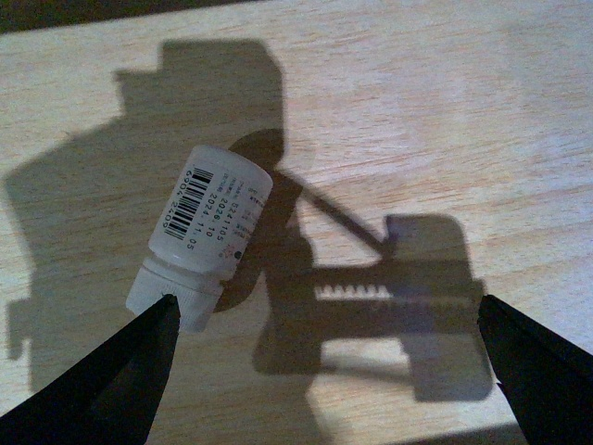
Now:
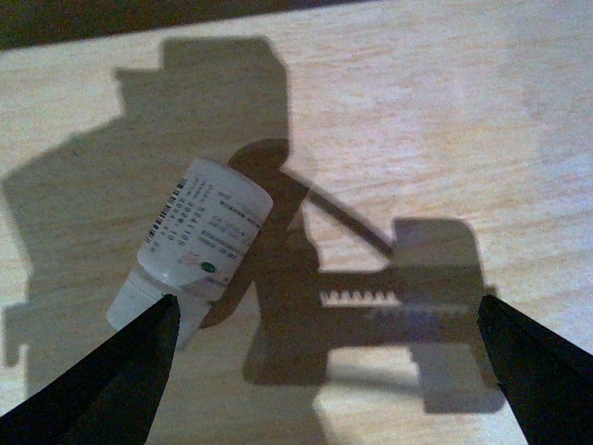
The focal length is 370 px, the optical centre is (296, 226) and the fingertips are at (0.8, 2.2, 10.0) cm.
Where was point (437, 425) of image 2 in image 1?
[425, 413]
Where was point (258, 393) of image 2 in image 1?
[261, 380]
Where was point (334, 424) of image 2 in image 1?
[328, 412]
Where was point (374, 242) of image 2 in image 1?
[367, 238]
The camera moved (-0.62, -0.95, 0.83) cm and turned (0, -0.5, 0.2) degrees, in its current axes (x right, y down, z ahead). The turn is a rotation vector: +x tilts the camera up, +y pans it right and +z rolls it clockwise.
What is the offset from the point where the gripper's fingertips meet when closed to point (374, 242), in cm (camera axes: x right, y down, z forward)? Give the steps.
Same point in image 1: (367, 238)
Lens distortion: small
Without the rotation = (367, 238) rotated by (0, 0.5, -0.2) degrees = (370, 238)
Shift in x = 370 - 374 = -4 px, too small to triangulate
Depth ≈ 13.3 cm
Right of the camera = (x - centre x) · depth / focal length = (374 - 296) · 13.3 / 370 = 2.8 cm
Down from the camera = (y - centre y) · depth / focal length = (242 - 226) · 13.3 / 370 = 0.6 cm
Offset = (right, down, depth) - fingertips = (2.8, 0.6, 13.3) - (0.8, 2.2, 10.0) = (2.0, -1.6, 3.3) cm
Would closing now pinch that exact spot? no
